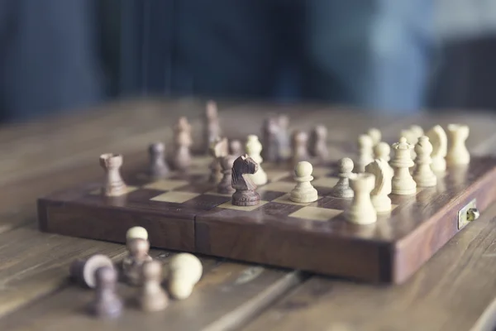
The actual length of the dark pawn near [106, 295] is close to 1.5in.
The breadth of the dark pawn near [106, 295] is about 0.6in.
The estimate for the length of the chess piece near [403, 169] is 2.0in.
